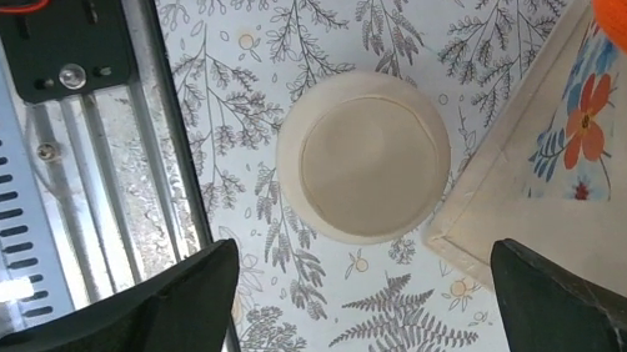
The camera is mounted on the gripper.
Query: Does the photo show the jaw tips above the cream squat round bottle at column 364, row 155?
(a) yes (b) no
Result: b
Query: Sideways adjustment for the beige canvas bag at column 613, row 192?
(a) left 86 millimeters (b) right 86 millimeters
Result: b
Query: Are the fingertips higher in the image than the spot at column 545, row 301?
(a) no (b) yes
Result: b
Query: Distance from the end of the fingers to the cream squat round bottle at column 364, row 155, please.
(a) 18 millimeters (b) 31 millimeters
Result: b
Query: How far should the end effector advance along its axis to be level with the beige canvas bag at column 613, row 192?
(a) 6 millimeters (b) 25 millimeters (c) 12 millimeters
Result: b
